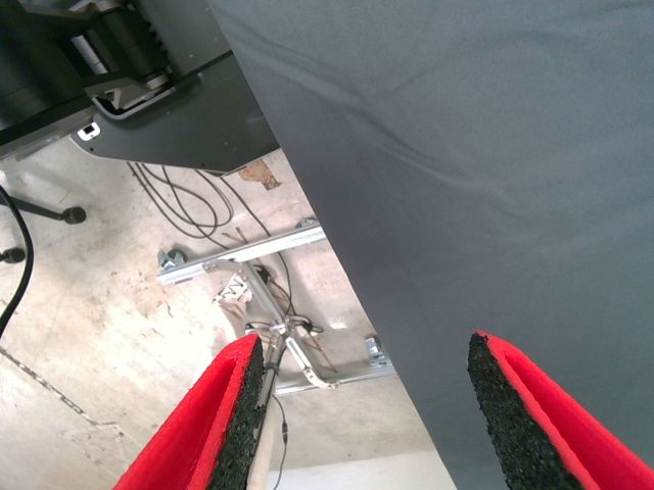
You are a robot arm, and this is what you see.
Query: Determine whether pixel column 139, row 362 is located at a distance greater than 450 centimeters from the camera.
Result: No.
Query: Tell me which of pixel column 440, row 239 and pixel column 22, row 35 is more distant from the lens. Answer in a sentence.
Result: Pixel column 22, row 35 is further away.
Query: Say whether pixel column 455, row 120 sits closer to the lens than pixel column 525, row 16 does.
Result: No.
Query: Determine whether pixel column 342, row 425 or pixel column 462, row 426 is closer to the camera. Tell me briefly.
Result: Going with pixel column 462, row 426.
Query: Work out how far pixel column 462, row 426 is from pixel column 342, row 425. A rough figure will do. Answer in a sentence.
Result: My estimate is 185 centimeters.
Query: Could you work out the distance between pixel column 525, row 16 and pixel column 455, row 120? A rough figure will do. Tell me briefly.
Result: approx 6 centimeters
